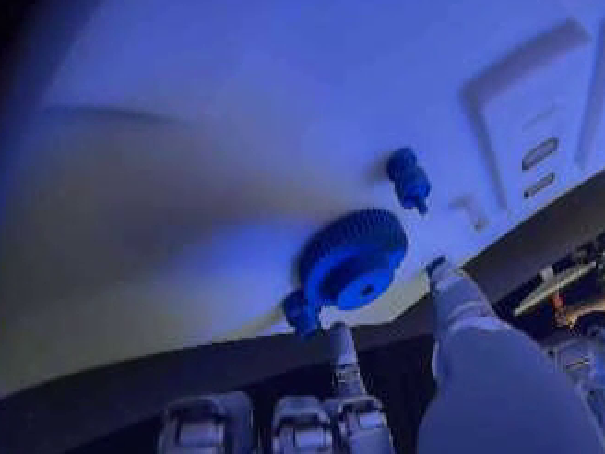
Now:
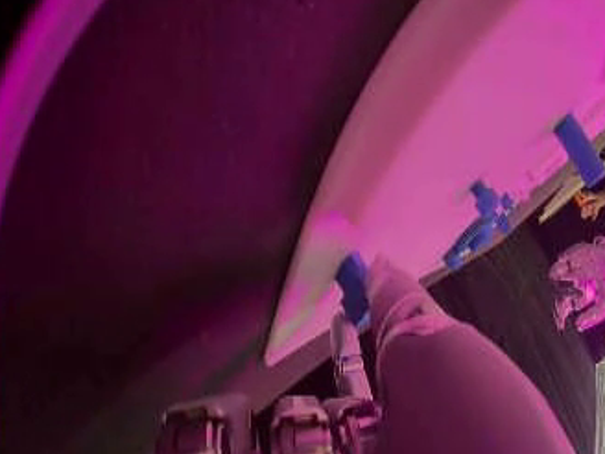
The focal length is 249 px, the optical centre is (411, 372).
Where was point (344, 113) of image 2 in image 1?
out of view
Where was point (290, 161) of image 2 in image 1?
out of view
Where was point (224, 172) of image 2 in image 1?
out of view
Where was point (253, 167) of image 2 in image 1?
out of view
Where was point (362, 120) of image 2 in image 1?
out of view
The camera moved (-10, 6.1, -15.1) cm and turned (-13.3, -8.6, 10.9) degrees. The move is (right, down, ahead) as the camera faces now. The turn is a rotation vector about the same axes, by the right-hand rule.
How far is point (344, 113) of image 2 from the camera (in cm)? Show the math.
Match in image 1: out of view, so can't triangulate
Depth by eye: about 5.1 cm
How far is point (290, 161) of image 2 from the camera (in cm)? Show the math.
Match in image 1: out of view, so can't triangulate
Depth by eye: about 5.3 cm
